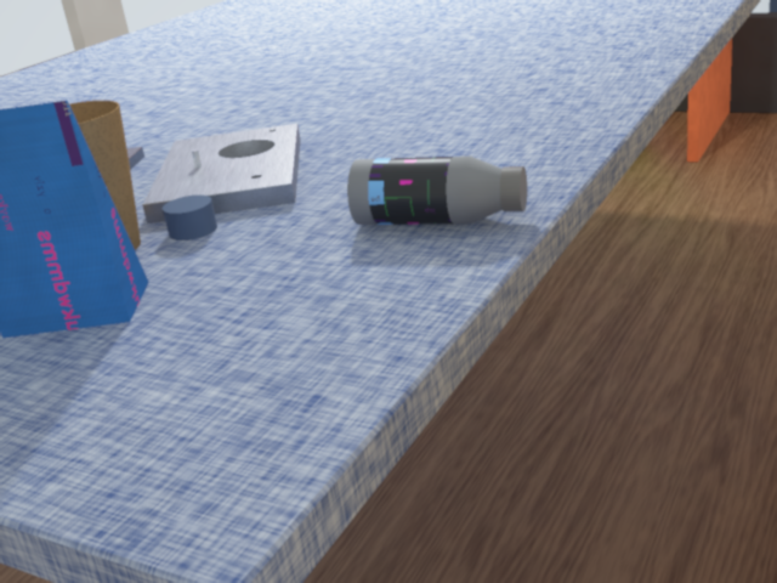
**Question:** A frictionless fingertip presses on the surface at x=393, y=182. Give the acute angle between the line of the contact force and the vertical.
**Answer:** 54 degrees

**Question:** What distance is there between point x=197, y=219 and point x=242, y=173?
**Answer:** 9.1cm

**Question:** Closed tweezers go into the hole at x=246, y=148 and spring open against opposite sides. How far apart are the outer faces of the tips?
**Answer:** 5.0cm

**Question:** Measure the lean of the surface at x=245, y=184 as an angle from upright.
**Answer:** 89 degrees

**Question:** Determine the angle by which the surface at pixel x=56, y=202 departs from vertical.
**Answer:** 0 degrees

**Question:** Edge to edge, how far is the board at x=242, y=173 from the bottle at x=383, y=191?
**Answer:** 7.0cm

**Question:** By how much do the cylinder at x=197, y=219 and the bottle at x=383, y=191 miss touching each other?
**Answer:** 11.1cm

